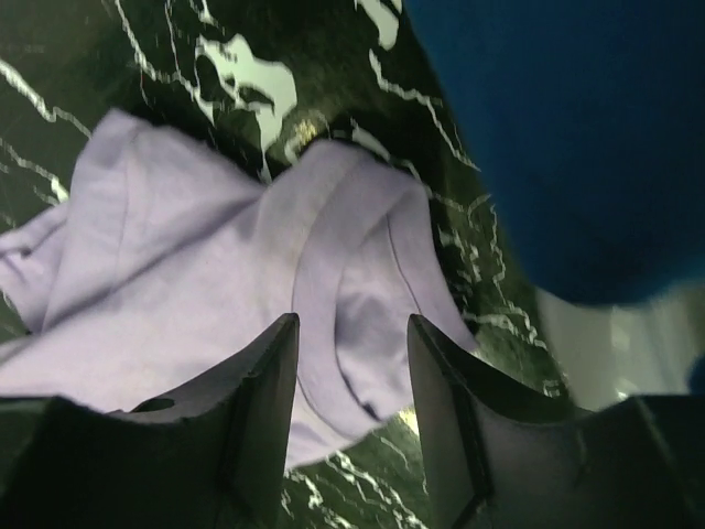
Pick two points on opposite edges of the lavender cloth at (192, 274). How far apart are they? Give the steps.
True size: about 24.2 cm
Edge pixels: (17, 230), (475, 346)
Size in pixels = sqrt((475 - 17)^2 + (346 - 230)^2) = 472 px
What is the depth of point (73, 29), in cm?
16.0
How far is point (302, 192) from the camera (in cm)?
15.7
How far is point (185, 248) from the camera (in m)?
0.179
